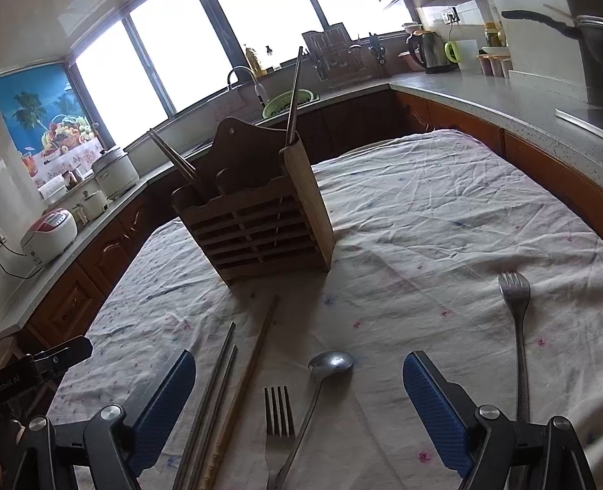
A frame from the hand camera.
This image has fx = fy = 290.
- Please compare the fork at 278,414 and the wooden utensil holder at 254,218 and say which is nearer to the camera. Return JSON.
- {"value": "fork"}
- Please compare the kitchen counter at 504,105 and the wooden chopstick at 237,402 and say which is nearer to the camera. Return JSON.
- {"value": "wooden chopstick"}
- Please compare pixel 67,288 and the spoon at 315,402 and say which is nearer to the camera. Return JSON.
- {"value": "spoon at 315,402"}
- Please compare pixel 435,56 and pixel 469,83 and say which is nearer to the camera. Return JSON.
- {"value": "pixel 469,83"}
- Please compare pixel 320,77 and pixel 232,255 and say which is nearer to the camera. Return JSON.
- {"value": "pixel 232,255"}
